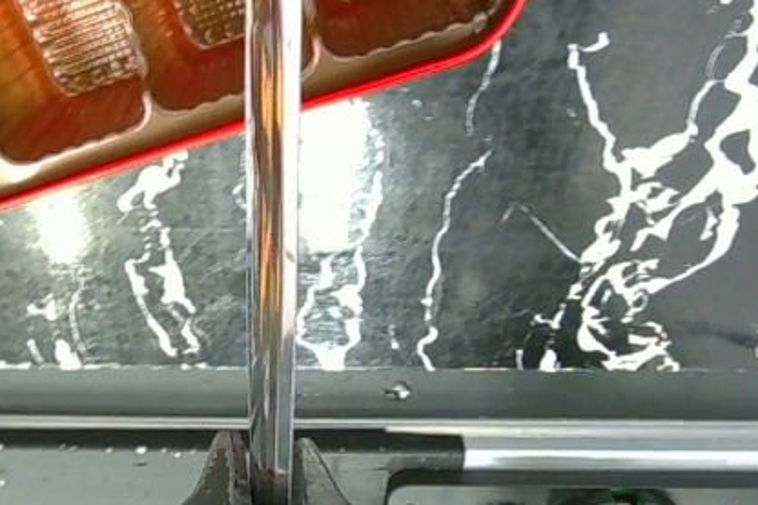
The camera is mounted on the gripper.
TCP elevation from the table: 12 centimeters
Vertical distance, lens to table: 23 centimeters
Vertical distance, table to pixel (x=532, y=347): 0 centimeters
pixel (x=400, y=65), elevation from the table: 3 centimeters
